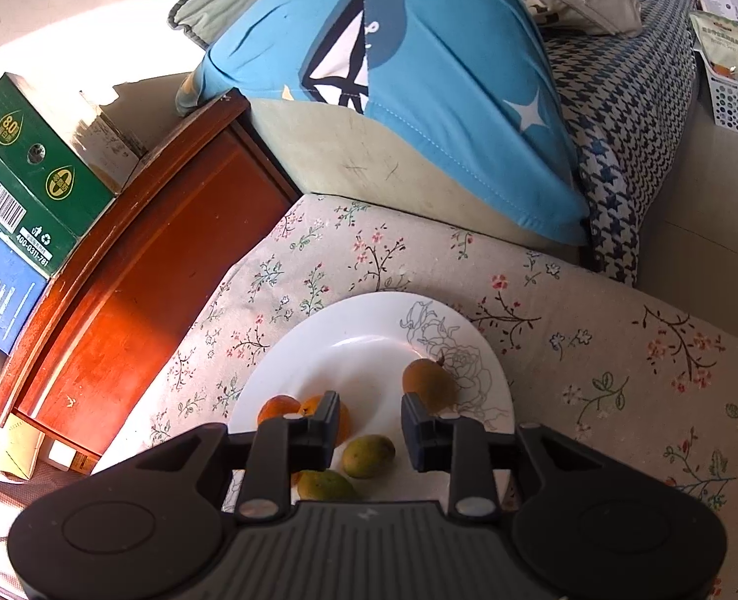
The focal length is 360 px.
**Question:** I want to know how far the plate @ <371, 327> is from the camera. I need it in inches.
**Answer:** ~9.7 inches

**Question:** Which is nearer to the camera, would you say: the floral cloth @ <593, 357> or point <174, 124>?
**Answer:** The floral cloth @ <593, 357>

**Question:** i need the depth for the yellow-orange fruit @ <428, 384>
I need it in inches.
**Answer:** ~7.3 inches

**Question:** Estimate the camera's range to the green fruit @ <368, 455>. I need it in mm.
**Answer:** ~182 millimetres

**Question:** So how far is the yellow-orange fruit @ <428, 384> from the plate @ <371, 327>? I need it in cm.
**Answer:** ~7.2 centimetres

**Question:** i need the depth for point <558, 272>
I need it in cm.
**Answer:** ~19.9 centimetres

